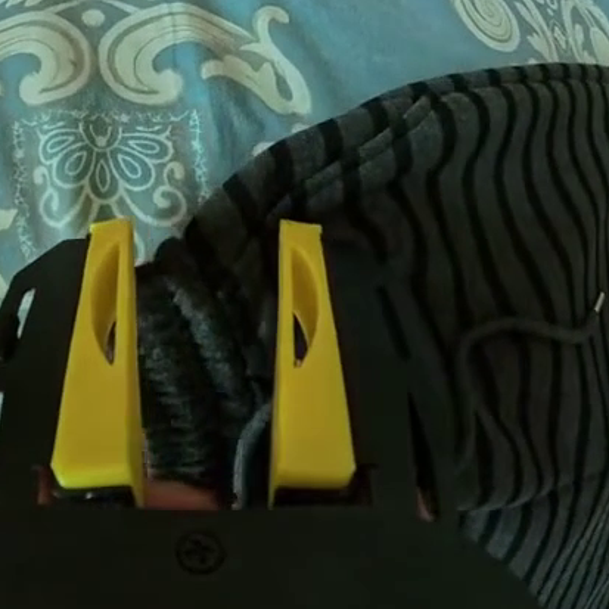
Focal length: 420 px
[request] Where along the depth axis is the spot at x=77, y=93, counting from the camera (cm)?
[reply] 22.0 centimeters.
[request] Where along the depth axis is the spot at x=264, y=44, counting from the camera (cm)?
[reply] 25.9 centimeters.
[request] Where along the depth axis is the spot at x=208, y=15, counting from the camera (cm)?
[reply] 24.5 centimeters.
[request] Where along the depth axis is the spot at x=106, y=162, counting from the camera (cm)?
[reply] 23.0 centimeters.
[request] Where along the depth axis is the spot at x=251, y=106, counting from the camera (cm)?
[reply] 25.8 centimeters.
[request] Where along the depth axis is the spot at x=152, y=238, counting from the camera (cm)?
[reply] 23.8 centimeters.
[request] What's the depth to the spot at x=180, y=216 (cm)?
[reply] 24.5 centimeters.
